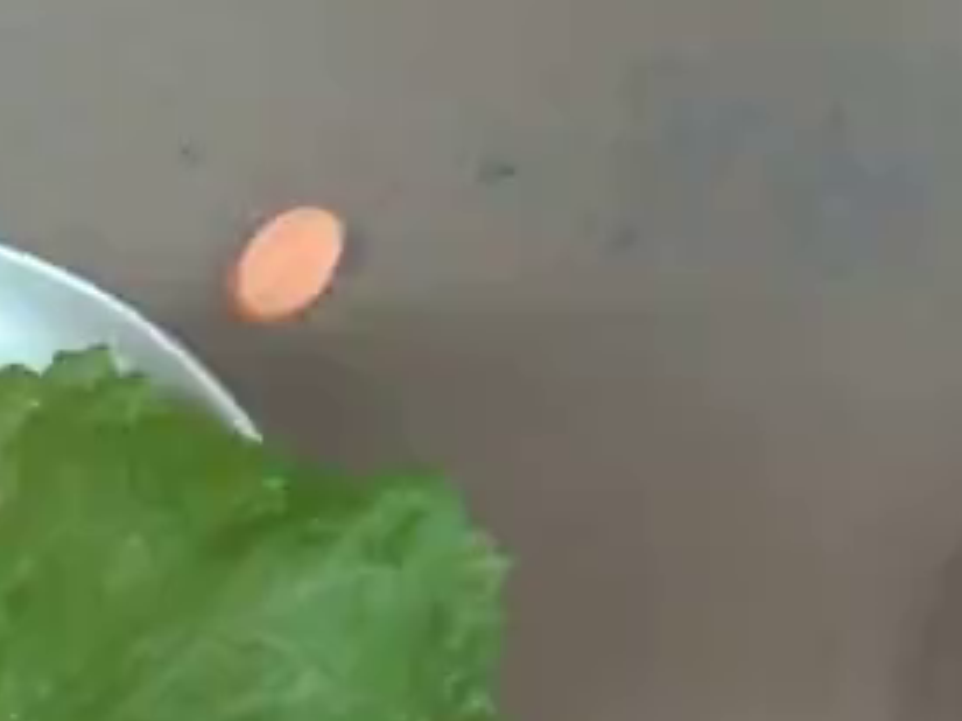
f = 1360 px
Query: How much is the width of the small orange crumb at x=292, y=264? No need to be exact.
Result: 0.02 meters
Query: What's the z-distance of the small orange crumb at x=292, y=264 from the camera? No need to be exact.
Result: 0.27 meters
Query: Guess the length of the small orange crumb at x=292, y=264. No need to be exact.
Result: 0.03 meters
